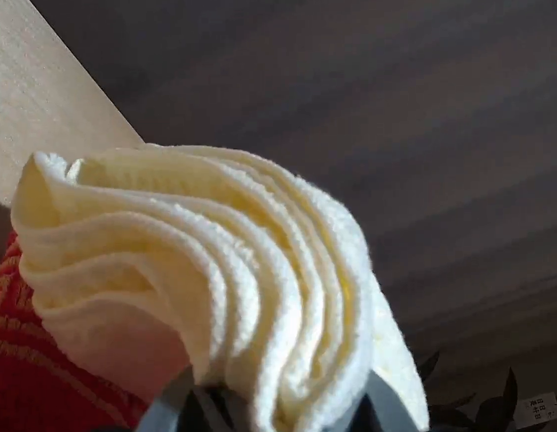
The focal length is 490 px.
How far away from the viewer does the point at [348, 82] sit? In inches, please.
The z-distance from the camera to the point at [348, 82] is 36.0 inches.
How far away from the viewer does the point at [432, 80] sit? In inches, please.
The z-distance from the camera to the point at [432, 80] is 35.8 inches.
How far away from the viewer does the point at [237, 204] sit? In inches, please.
The z-distance from the camera to the point at [237, 204] is 4.6 inches.
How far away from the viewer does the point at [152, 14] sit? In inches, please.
The z-distance from the camera to the point at [152, 14] is 32.3 inches.
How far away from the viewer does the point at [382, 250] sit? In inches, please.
The z-distance from the camera to the point at [382, 250] is 47.5 inches.
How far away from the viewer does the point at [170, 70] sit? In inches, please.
The z-distance from the camera to the point at [170, 70] is 35.2 inches.
